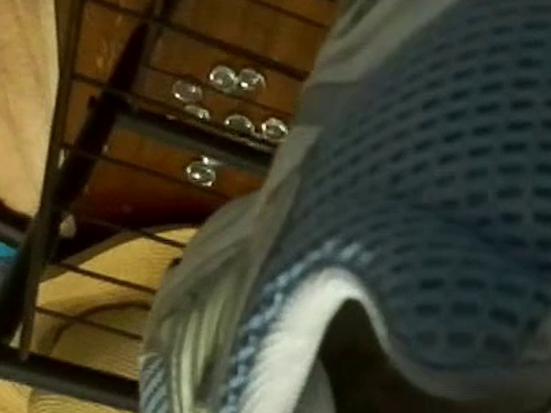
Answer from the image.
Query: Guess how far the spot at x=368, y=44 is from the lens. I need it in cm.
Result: about 17.3 centimetres
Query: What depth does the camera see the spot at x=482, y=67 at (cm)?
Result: about 14.7 centimetres
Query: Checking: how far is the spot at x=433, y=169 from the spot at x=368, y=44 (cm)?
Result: about 3.7 centimetres
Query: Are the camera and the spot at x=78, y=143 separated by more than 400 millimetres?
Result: yes
